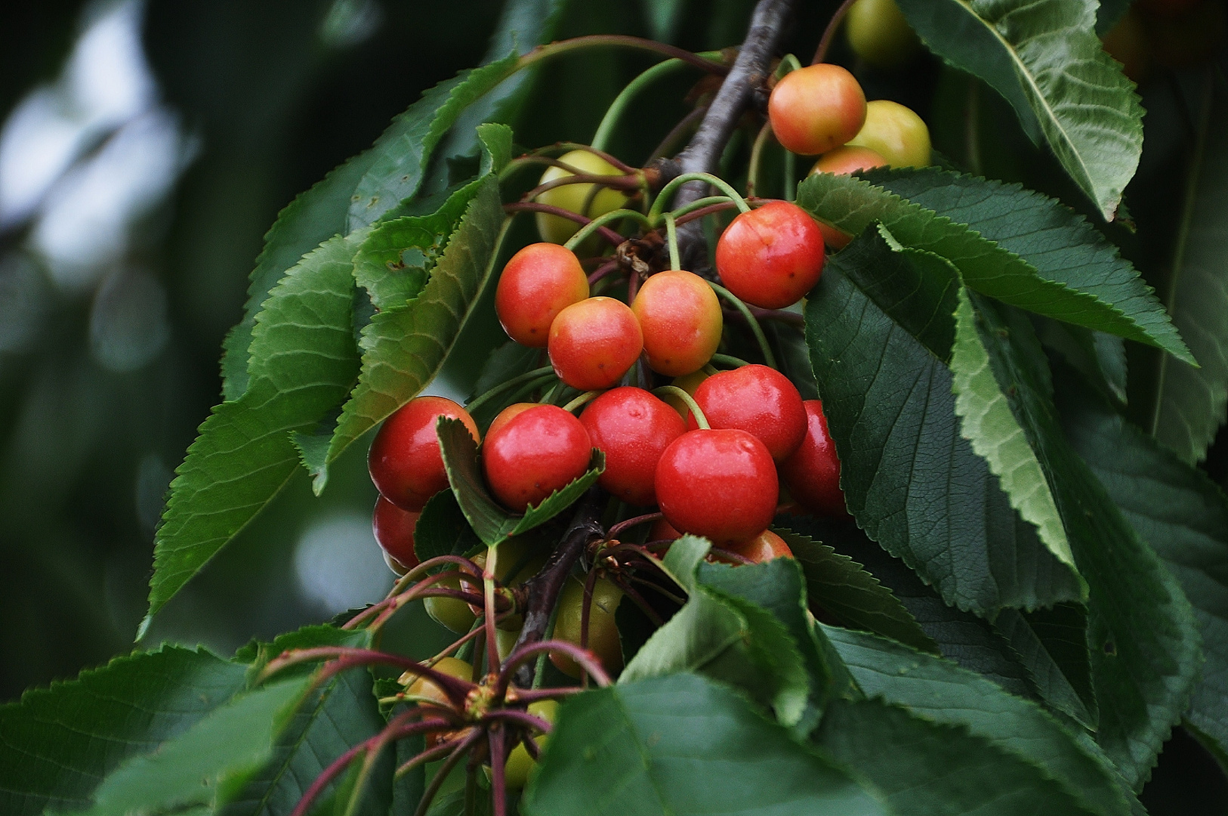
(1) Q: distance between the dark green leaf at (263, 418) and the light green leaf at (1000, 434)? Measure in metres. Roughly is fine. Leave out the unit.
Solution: 0.11
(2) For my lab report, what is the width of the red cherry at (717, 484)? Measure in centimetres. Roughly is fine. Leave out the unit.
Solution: 2
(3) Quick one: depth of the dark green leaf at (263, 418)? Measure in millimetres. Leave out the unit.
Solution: 220
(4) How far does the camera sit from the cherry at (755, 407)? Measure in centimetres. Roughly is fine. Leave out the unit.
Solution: 22
